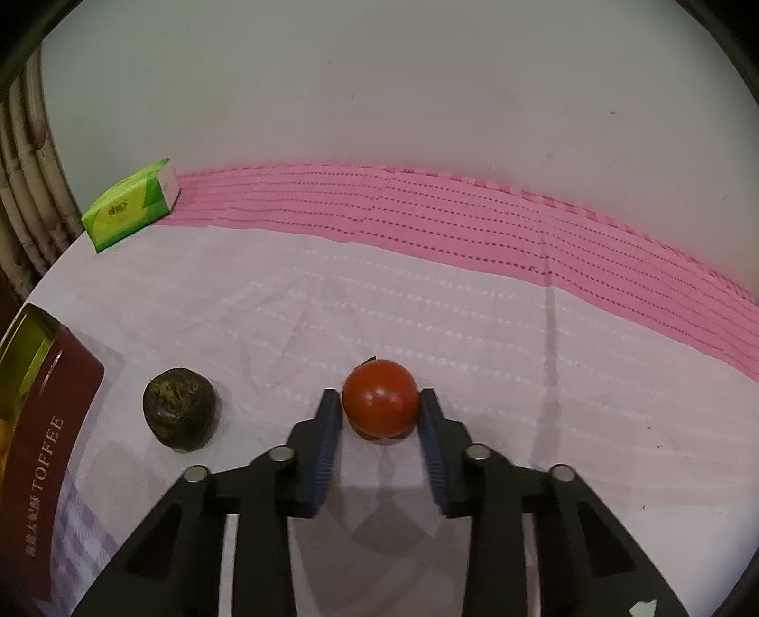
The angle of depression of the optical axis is 48 deg.
